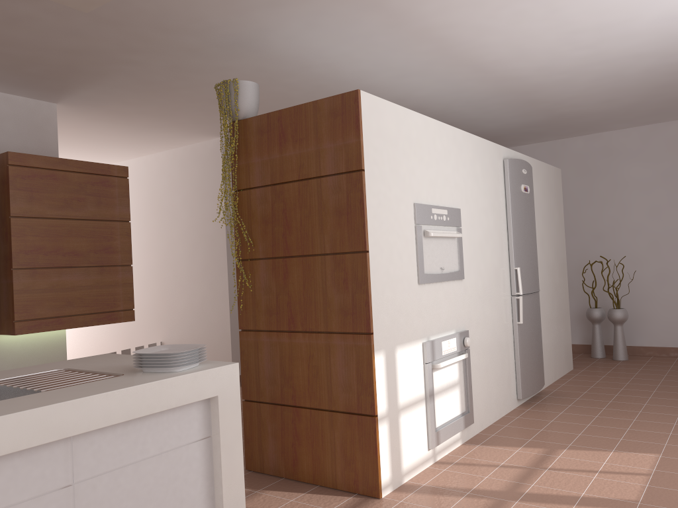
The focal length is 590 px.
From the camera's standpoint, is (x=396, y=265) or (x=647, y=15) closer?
(x=396, y=265)

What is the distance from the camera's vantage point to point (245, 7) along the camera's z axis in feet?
9.96

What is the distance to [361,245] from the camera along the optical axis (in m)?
2.88

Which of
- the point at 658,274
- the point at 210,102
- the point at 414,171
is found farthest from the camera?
the point at 658,274

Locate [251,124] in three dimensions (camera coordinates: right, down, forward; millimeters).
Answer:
(-488, -726, 3294)

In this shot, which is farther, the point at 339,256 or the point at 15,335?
the point at 15,335

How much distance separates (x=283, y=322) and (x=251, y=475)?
887 millimetres

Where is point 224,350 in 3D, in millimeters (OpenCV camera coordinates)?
(-1154, 967, 5897)

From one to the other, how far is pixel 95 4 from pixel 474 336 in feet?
9.42

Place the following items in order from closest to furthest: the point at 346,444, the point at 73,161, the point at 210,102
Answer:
1. the point at 346,444
2. the point at 73,161
3. the point at 210,102

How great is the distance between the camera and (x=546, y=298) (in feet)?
17.2

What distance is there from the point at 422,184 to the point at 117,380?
2.06 meters

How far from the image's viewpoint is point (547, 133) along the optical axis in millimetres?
6544

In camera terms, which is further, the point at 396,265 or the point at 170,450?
the point at 396,265

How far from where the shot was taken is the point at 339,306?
296 cm

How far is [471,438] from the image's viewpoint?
147 inches

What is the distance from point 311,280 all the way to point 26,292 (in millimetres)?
2084

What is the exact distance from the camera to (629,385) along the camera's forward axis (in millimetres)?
4970

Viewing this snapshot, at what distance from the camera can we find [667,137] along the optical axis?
6.25 meters

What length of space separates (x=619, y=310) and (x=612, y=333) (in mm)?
540

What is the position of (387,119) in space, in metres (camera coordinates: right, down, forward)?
(0.25, -0.71, 3.09)

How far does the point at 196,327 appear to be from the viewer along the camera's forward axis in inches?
241

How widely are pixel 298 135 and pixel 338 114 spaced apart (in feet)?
0.88
